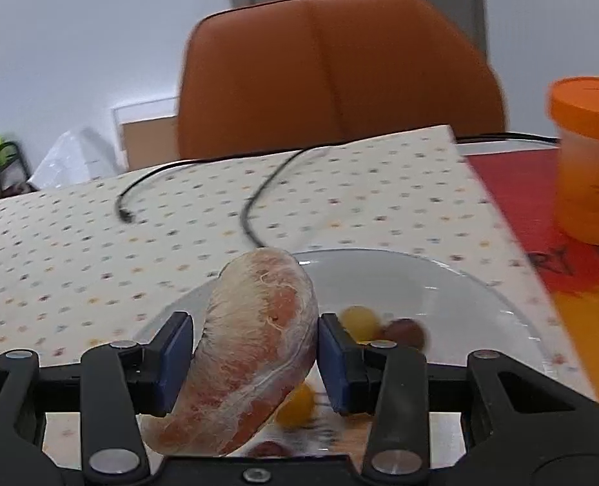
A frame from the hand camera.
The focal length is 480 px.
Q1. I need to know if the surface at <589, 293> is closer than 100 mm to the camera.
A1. no

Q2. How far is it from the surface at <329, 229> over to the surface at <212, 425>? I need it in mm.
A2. 282 mm

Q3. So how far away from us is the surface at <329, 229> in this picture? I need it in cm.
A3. 38.2 cm

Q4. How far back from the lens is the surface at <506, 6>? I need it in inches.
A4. 51.6 in

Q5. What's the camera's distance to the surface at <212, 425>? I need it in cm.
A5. 10.8 cm

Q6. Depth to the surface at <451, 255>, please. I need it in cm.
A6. 33.3 cm

